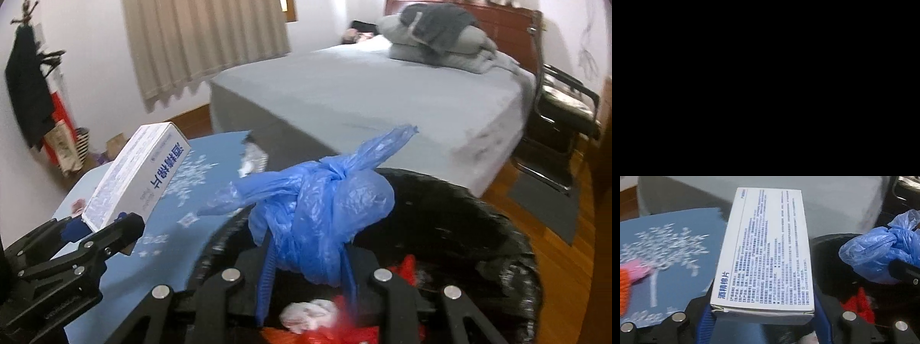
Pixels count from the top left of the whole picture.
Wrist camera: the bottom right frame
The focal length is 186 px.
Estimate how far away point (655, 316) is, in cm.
19.7
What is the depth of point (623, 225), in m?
0.364
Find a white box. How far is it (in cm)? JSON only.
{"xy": [767, 251], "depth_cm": 11.0}
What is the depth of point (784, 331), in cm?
17.8
